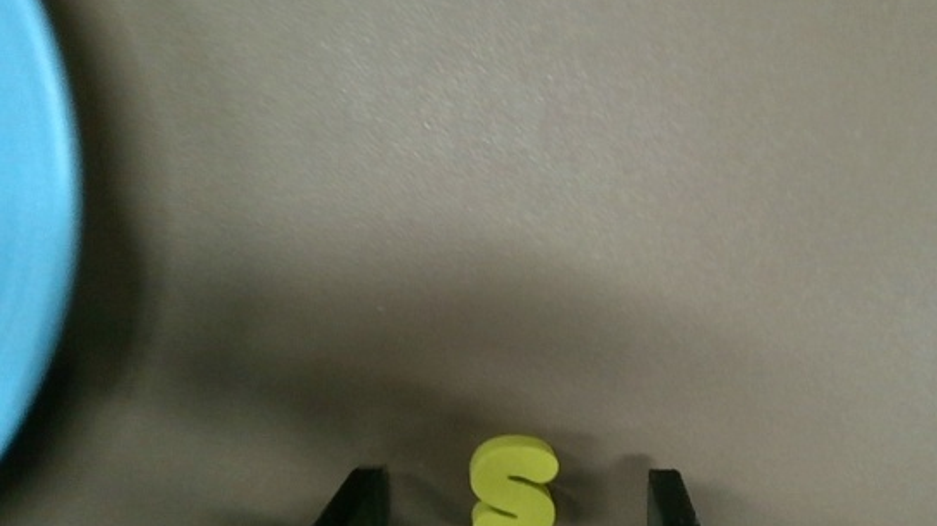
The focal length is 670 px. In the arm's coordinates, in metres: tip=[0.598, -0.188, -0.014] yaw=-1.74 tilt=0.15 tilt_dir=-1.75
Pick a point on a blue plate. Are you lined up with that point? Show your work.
Blue plate: at (28, 171)
Going straight down, the gripper lands at: (515, 499)
Error right in the image ≈ -0.092 m
Error up in the image ≈ 0.082 m
Image right, in the arm's axes = (cos(yaw), sin(yaw)) = (cos(-1.74), sin(-1.74)) = (-0.168, -0.986)
Image up, in the arm's axes = (-sin(yaw), cos(yaw)) = (0.986, -0.168)
Move = error right × image right + error up × image up = -0.092 × (-0.168, -0.986) + 0.082 × (0.986, -0.168) = (0.096, 0.077) m
Target = tip + move = (0.598, -0.188) + (0.096, 0.077) = (0.694, -0.111) m
Distance to move = √(0.096² + 0.077²) = 0.123 m
Lined up (within 0.02 m)? 0.123 ≥ 0.02, so no
